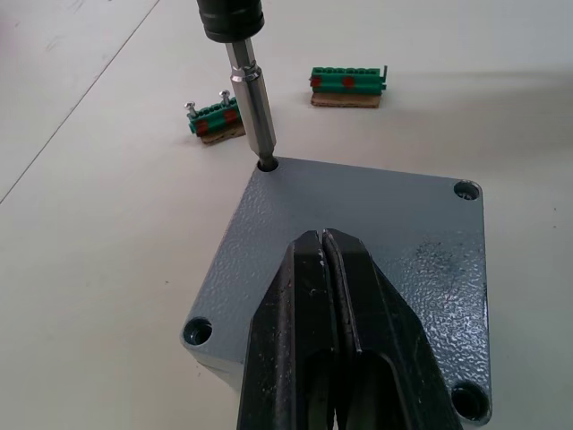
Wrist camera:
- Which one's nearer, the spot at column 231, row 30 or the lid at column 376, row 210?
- Closer: the spot at column 231, row 30
